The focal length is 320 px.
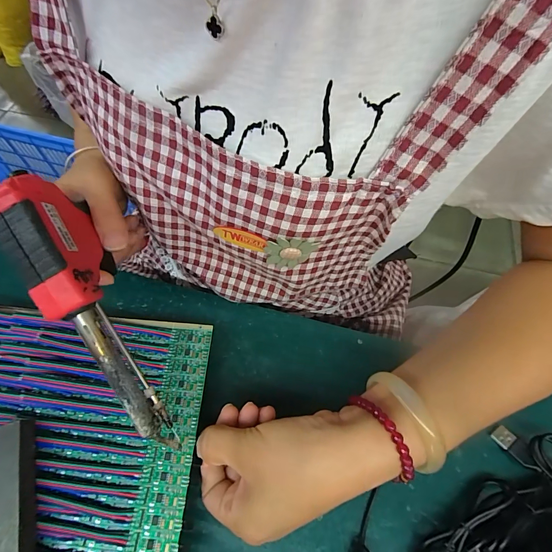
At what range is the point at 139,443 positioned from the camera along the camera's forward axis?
21.9 centimetres

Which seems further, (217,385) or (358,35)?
(217,385)

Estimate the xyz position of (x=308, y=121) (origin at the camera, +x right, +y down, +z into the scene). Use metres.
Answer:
(0.016, -0.078, 0.164)

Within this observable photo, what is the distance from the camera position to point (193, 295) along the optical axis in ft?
1.014

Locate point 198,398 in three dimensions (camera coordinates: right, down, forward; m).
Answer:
(-0.059, 0.092, 0.236)

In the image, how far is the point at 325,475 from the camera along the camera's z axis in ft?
0.565

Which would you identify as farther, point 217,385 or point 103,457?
point 217,385

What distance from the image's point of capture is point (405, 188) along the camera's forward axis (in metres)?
0.186

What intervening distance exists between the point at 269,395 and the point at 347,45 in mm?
236

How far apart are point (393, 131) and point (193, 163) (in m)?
0.118

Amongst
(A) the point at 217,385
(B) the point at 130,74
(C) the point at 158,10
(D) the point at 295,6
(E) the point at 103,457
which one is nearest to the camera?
(D) the point at 295,6

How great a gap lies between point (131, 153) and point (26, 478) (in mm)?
219

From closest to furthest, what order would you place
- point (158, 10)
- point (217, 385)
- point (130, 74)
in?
point (158, 10) < point (130, 74) < point (217, 385)

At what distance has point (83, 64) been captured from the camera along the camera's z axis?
0.627 feet

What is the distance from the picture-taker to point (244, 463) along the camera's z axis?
0.615ft

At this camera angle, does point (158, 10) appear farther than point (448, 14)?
Yes

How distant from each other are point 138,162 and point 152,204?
3.6 centimetres

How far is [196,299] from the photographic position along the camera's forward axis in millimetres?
305

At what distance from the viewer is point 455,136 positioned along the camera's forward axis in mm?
161

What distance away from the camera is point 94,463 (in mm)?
213

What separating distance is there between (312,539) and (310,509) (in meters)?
0.074

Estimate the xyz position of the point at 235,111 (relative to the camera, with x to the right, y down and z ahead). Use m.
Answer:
(-0.023, -0.092, 0.179)

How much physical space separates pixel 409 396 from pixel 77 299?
7.83 inches
